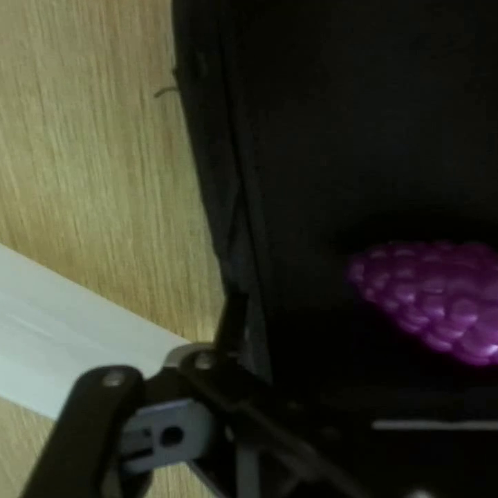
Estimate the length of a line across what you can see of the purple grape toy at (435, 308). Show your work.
Actual size ≈ 4.2 cm
Edge pixels: (426, 347), (453, 243)
Apparent size = sqrt((453 - 426)^2 + (347 - 243)^2) = 107 px
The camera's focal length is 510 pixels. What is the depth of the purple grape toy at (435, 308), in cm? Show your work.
Depth = focal length * actual size / apparent size = 510 * 4.2 / 107 = 20.0 cm
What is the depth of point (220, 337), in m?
0.13
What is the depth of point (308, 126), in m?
0.20
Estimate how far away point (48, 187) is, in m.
0.21
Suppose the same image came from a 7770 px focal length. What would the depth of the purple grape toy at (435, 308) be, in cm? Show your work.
Depth = focal length * actual size / apparent size = 7770 * 4.2 / 107 = 305.0 cm
